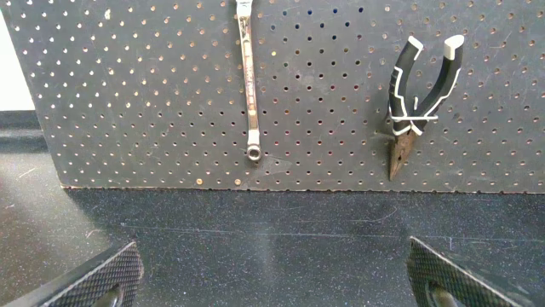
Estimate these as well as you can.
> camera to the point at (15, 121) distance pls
57.3 cm.
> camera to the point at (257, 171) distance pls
35.9 cm.
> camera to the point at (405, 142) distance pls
31.3 cm.
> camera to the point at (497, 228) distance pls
29.0 cm.
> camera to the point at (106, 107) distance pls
34.6 cm.
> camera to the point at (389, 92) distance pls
28.0 cm.
